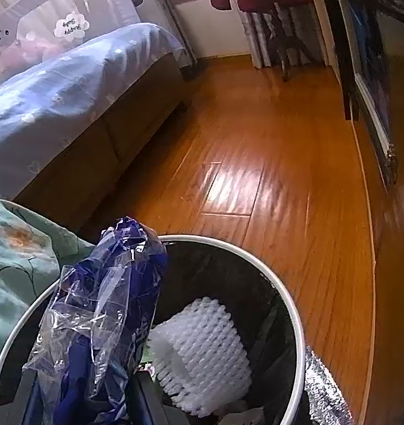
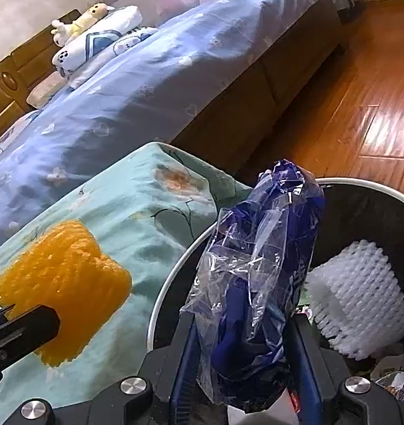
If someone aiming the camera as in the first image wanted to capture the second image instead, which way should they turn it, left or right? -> left
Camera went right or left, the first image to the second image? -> left
